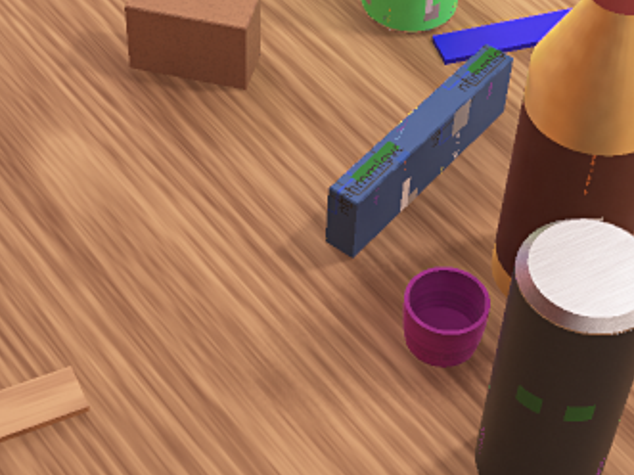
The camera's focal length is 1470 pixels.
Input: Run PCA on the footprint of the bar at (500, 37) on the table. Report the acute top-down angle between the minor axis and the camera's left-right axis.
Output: About 70 deg.
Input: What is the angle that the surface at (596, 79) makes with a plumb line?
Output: About 25 deg.
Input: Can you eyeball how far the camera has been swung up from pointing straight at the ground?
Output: About 40 deg.
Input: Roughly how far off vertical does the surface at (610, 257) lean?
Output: About 90 deg.
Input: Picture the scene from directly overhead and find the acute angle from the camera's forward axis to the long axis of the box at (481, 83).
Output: About 36 deg.
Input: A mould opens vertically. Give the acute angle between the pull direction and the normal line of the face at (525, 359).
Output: About 90 deg.
